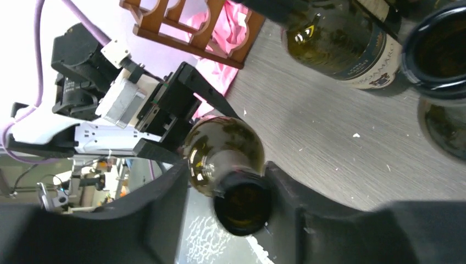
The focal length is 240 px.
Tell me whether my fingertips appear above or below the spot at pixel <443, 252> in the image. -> above
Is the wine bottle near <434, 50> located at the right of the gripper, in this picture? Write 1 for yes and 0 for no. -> 1
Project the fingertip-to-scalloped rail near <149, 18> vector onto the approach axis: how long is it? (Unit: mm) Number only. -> 378
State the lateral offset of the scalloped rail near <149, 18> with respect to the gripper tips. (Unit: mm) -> left by 150
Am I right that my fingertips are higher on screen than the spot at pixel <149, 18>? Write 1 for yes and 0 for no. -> 0
